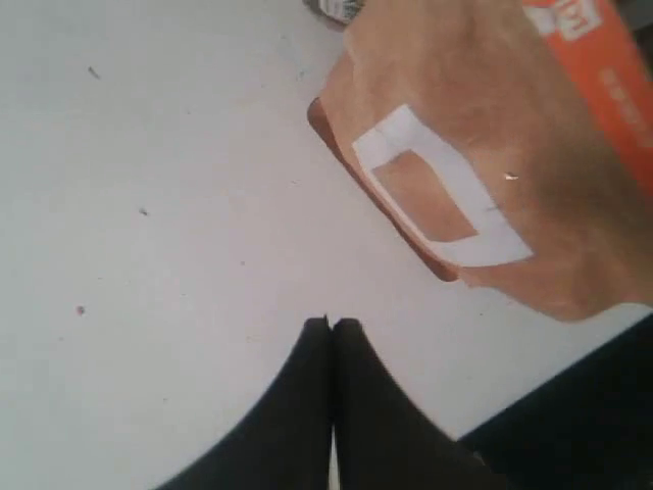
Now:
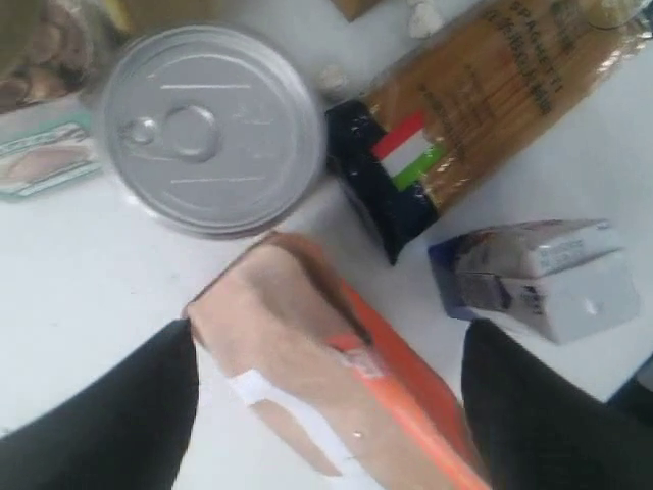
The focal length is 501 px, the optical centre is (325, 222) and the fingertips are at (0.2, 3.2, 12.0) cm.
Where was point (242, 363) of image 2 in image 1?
[391, 99]
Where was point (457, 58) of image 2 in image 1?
out of view
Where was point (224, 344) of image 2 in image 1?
[377, 75]
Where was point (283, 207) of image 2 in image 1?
out of view
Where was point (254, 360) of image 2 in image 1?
[407, 90]
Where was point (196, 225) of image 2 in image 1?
out of view
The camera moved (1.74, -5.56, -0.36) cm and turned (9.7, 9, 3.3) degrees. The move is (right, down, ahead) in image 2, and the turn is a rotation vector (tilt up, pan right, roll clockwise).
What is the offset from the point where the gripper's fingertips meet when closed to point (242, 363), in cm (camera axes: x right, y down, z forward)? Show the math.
Same point in image 1: (391, 99)
Lens distortion: small
With the camera's turn undone = (391, 99) rotated by (-9.7, -9, -3.3) degrees = (307, 186)
Parallax in y = 186 - 363 = -177 px
Pixels from centre = 186 - 222 = -36 px
Depth = (focal length * move down - pixels from centre * move ahead) / parallax = (501 * (-5.56) - (-36) * (-0.36)) / (-177) = (-2785.56 - 12.96) / (-177) = -2798.52 / (-177) = 15.8 cm
Right of the camera = (x - centre x) * depth / focal length = (242 - 325) * 15.8 / 501 = -2.6 cm
Down from the camera = (y - centre y) * depth / focal length = (363 - 222) * 15.8 / 501 = 4.4 cm
Offset = (right, down, depth) - fingertips = (-2.6, 4.4, 15.8) - (0.2, 3.2, 12.0) = (-2.8, 1.2, 3.8) cm
Would closing now pinch that exact spot? no
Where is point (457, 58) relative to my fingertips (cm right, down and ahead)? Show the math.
Same point in image 1: out of view, so can't triangulate
Depth by eye ~ 28.5 cm
Right of the camera ~ 7.4 cm
Down from the camera ~ -9.2 cm
Offset = (right, down, depth) - fingertips = (7.4, -9.2, 28.5) - (0.2, 3.2, 12.0) = (7.2, -12.4, 16.5) cm
Would closing now pinch that exact spot? no
